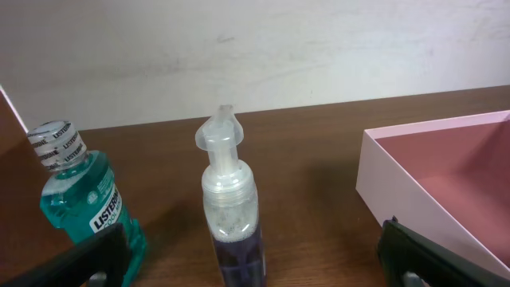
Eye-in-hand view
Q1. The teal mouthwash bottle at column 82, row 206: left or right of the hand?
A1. left

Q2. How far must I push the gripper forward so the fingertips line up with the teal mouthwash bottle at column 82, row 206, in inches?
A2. 3.7

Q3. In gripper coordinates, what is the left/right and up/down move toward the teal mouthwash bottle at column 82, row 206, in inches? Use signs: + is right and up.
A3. [-5.6, -2.6]

